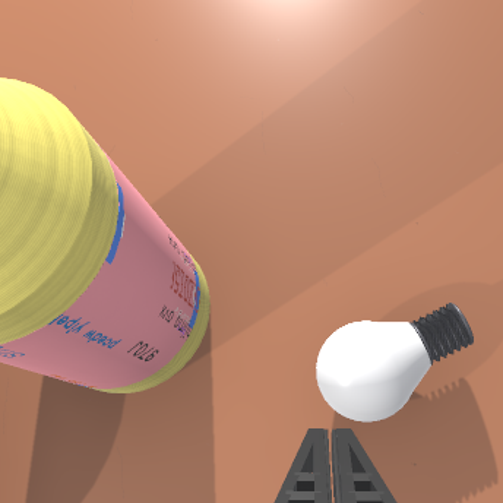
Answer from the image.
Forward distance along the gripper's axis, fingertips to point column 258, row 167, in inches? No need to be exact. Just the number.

5

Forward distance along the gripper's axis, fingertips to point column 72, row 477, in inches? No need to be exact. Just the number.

2

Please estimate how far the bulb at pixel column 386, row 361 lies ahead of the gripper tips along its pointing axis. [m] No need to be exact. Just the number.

0.04

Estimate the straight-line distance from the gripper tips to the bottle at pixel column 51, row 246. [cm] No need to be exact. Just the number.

8

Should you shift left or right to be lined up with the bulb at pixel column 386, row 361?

right

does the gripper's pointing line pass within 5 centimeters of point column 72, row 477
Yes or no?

no

